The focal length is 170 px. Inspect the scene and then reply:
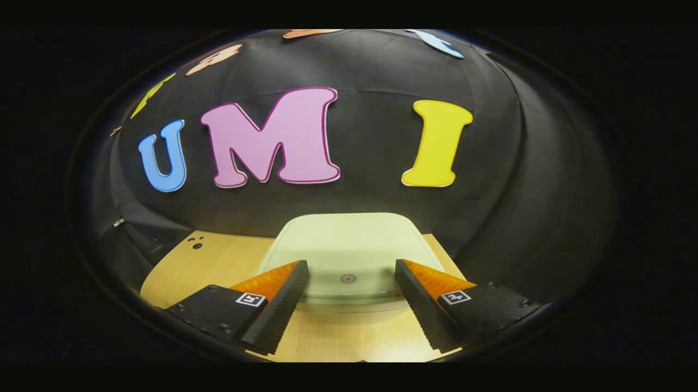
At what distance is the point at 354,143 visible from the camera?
0.35 metres

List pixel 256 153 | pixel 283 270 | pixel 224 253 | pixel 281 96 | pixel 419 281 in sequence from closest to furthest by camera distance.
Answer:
pixel 419 281
pixel 283 270
pixel 281 96
pixel 256 153
pixel 224 253

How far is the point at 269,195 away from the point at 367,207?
0.29 metres

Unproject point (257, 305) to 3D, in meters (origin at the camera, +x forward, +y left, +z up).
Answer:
(0.059, 0.048, -0.057)

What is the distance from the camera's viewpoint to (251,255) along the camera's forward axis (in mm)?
522

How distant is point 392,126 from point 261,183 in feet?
1.24

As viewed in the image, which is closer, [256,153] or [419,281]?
[419,281]

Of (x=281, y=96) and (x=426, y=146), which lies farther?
(x=426, y=146)

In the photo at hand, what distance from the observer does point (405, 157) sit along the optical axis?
38.1cm

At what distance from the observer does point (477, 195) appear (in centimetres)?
45.9

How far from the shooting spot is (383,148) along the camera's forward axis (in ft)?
1.20

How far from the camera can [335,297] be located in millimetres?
134

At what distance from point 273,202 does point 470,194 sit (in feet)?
2.16

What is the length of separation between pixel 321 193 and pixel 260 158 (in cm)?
20.1

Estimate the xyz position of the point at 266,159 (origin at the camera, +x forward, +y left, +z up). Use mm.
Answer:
(356, 206, 142)

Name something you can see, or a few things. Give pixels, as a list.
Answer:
- pale green plastic desktop bin (349,256)

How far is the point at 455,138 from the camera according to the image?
0.33 metres

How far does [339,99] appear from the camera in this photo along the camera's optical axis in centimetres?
27.6
